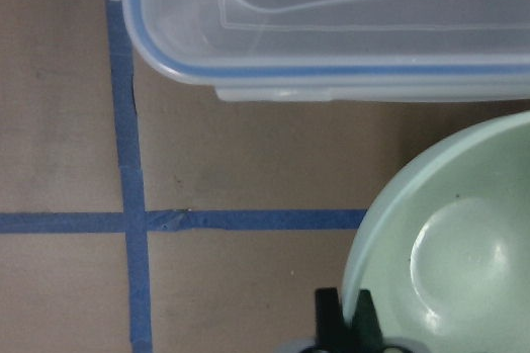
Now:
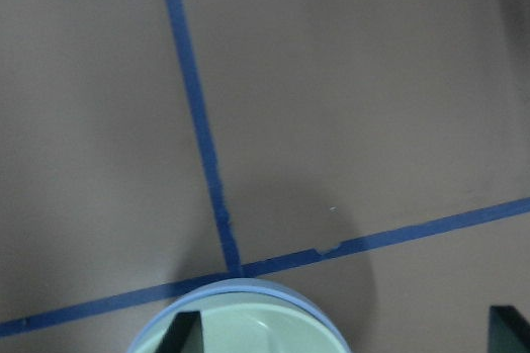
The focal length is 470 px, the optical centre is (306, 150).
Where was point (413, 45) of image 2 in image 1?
out of view
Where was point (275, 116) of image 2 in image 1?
out of view
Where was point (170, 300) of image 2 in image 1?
out of view
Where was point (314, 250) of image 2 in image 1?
out of view
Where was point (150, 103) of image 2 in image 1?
out of view
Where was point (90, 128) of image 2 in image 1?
out of view
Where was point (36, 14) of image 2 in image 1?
out of view
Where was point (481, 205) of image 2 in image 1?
out of view
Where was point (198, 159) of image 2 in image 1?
out of view
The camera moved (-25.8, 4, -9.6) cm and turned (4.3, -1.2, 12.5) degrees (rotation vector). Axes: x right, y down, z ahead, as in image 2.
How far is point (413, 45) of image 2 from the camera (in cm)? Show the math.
In image 1: out of view, so can't triangulate
Depth by eye ≈ 29.6 cm
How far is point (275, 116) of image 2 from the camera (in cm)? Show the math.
In image 1: out of view, so can't triangulate
Depth by eye ≈ 29.7 cm
